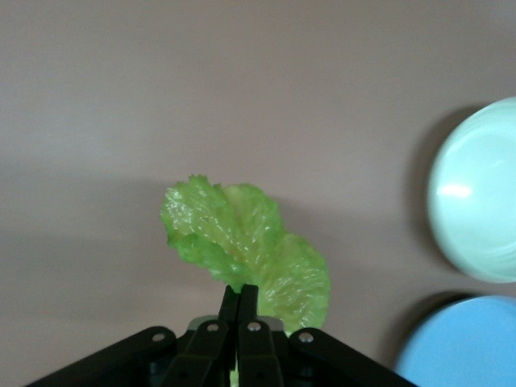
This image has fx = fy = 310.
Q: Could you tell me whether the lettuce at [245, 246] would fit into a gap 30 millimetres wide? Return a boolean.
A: False
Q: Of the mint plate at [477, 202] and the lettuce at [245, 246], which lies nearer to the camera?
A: lettuce
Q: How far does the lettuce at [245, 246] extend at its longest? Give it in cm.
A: 10.6
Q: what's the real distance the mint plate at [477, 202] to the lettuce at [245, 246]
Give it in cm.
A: 32.1
